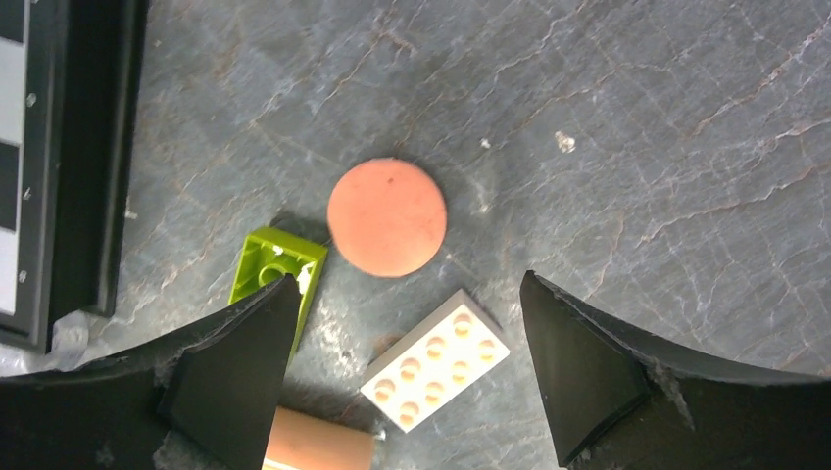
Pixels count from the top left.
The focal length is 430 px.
the white studded block left-right relation to gripper = Right
